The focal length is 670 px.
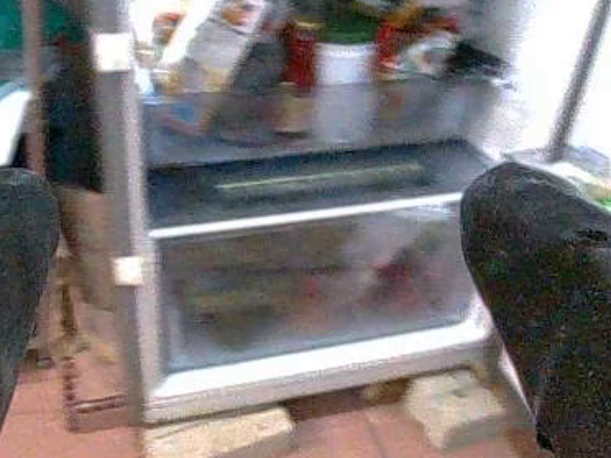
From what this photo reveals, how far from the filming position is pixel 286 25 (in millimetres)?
826

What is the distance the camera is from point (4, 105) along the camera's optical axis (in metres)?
0.78

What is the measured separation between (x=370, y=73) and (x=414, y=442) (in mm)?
538

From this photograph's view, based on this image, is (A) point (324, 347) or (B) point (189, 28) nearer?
(B) point (189, 28)

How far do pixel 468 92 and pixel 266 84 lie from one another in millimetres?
290

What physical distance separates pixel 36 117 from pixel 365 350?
0.56m

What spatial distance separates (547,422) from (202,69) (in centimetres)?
75.4

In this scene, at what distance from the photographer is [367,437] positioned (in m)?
1.02

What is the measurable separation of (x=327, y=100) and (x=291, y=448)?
496 mm

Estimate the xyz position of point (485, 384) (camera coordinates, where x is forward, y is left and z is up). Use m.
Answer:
(1.053, -0.261, -0.228)

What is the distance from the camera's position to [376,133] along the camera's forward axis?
93.2 cm

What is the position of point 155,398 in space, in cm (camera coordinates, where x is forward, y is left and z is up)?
(88.9, 20.0, -22.3)

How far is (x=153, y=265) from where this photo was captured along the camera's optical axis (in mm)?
776

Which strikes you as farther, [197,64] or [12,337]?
[197,64]

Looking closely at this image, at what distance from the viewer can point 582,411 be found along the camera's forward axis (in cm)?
7.8

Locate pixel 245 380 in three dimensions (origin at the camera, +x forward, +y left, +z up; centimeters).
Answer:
(93.1, 8.4, -20.5)

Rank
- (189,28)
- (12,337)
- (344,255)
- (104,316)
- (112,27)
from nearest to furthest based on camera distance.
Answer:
(12,337) → (112,27) → (189,28) → (344,255) → (104,316)

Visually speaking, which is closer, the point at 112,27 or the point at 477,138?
the point at 112,27

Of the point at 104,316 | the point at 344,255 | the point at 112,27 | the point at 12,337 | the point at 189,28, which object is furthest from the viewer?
the point at 104,316

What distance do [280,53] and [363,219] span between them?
23.1cm

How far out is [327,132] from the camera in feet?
2.97

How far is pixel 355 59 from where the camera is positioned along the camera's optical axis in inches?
33.79

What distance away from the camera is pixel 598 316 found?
0.245 ft
